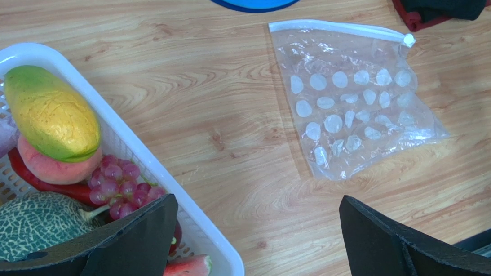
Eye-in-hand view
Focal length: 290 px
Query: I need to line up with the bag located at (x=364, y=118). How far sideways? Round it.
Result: About 18 centimetres to the right.
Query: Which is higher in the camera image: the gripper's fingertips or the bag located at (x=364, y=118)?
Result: In the camera image, the bag located at (x=364, y=118) appears higher than the gripper's fingertips.
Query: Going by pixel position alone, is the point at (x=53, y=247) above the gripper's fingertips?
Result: No.
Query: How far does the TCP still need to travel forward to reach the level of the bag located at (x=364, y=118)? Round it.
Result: About 30 centimetres along the axis.
